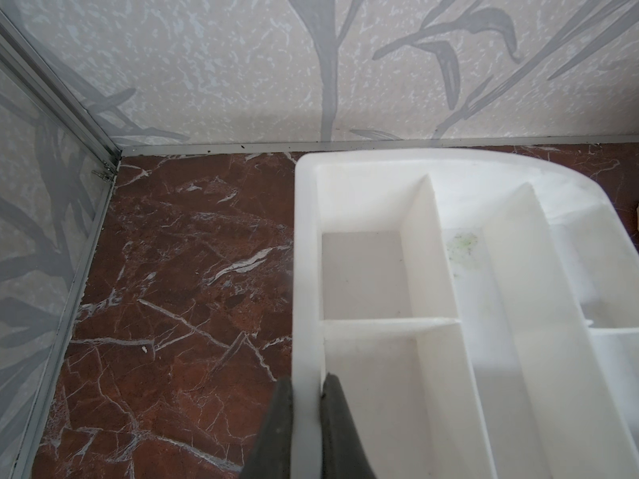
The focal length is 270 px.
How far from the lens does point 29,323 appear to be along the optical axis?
1.116 ft

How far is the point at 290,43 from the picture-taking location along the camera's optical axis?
35.0 centimetres

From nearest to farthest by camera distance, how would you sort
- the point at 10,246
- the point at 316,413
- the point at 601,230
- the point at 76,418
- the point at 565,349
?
the point at 316,413 < the point at 565,349 < the point at 601,230 < the point at 76,418 < the point at 10,246

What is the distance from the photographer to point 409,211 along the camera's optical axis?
164mm

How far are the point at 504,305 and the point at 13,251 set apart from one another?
1.708ft

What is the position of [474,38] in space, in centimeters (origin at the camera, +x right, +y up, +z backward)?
(20.5, 25.1, -36.5)

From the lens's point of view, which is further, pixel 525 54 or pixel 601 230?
pixel 525 54

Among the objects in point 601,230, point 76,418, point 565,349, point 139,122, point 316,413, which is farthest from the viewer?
point 139,122

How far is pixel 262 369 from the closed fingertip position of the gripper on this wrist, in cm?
26.2

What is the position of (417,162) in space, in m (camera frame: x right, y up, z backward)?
(0.050, 0.037, -0.141)

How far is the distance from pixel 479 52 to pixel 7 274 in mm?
675

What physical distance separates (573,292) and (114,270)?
1.547ft

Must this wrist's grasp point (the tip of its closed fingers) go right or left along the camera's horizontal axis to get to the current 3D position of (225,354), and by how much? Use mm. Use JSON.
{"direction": "left", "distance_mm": 115}

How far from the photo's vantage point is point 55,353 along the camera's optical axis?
1.191ft

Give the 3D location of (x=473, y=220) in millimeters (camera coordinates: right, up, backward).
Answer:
(98, 11, -176)

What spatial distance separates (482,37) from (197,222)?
1.524 ft

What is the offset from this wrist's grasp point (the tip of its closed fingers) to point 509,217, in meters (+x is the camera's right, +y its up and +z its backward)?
(0.116, 0.062, -0.067)

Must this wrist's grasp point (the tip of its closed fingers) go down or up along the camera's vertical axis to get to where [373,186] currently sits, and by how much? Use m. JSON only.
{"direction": "up", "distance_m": 0.077}

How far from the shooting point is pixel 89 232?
17.28 inches

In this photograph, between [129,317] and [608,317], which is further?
[129,317]

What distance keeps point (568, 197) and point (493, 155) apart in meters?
0.053

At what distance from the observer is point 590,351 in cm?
12.2

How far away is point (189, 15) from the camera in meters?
0.312

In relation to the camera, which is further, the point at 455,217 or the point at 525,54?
the point at 525,54

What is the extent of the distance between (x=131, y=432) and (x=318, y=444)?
0.337 metres

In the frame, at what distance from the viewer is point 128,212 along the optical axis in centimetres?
40.2

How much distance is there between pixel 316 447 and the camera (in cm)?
8.0
